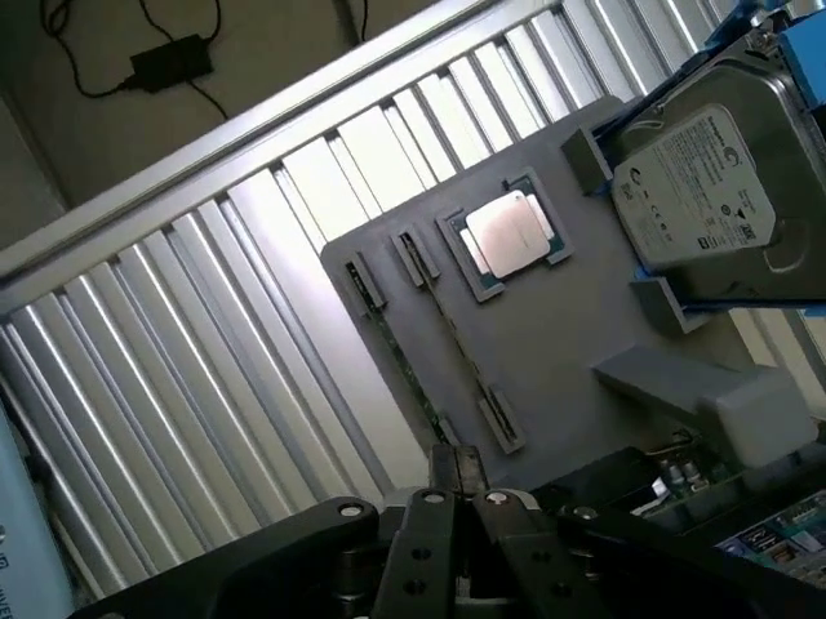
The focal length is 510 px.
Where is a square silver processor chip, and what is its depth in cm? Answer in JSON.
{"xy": [509, 232], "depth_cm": 29.5}
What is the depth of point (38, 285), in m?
0.320
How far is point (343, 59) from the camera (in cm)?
31.0
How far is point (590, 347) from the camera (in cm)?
31.1
